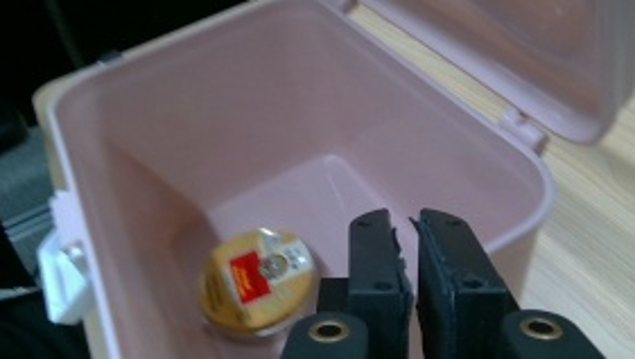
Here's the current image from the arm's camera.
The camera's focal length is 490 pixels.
the depth at the surface at <349, 120>?
Answer: 334 mm.
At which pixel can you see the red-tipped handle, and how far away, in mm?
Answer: Not in view.
Give the pixel coordinates of the box.
Answer: <166, 123>
